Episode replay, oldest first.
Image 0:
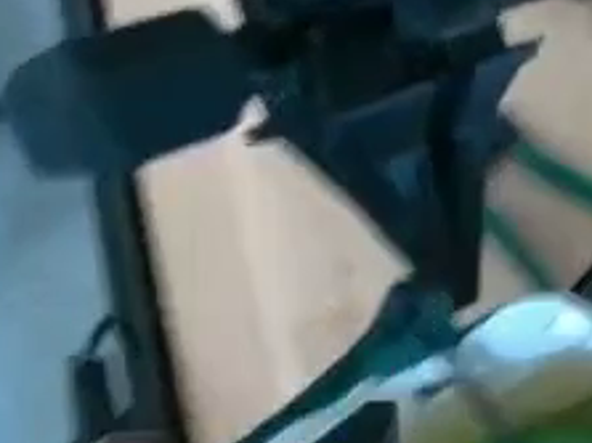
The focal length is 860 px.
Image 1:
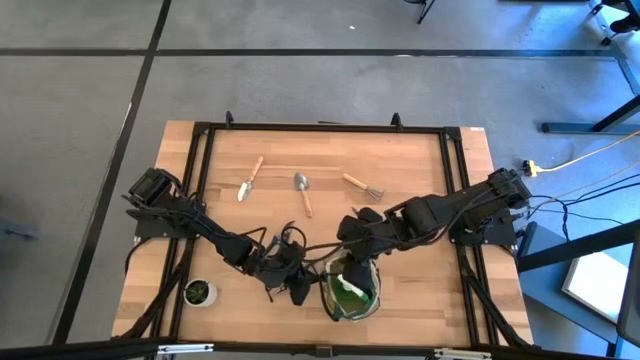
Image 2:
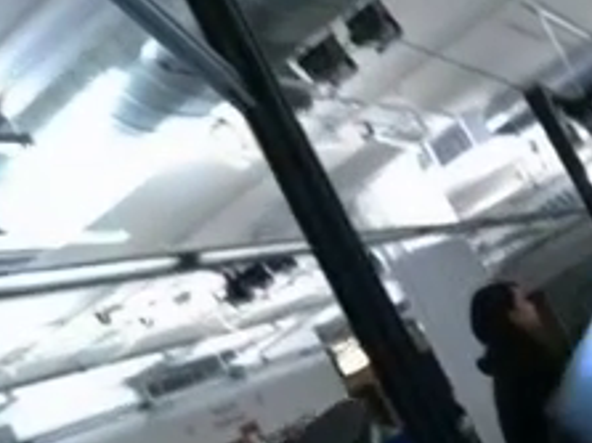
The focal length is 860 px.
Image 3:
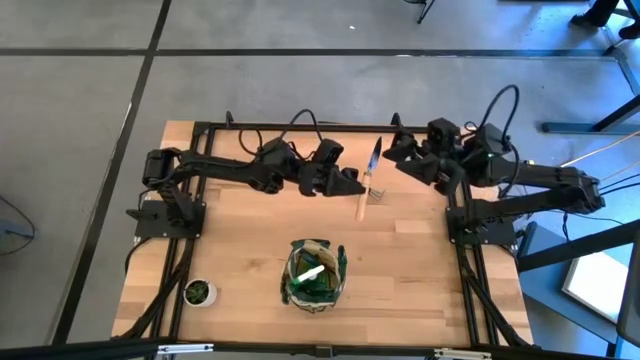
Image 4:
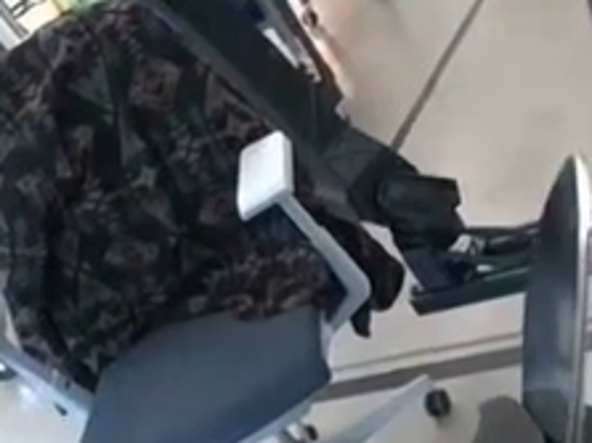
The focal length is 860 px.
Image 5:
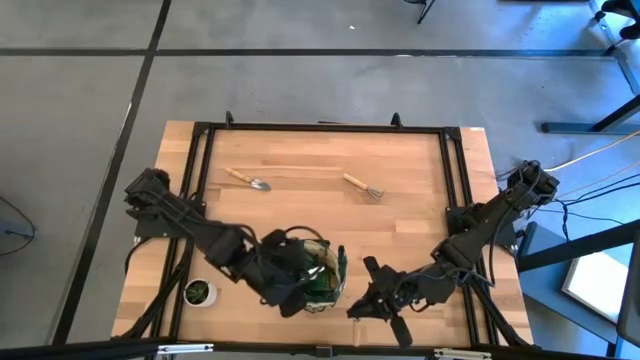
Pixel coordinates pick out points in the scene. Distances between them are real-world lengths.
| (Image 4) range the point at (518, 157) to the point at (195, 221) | 1440 mm |
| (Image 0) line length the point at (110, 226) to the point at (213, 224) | 57 mm |
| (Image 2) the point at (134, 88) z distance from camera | 2963 mm |
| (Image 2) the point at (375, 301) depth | 746 mm |
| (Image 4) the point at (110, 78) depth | 1683 mm |
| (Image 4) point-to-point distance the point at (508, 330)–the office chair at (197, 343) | 788 mm |
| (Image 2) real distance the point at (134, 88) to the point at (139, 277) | 1131 mm |
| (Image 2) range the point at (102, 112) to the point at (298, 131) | 2336 mm |
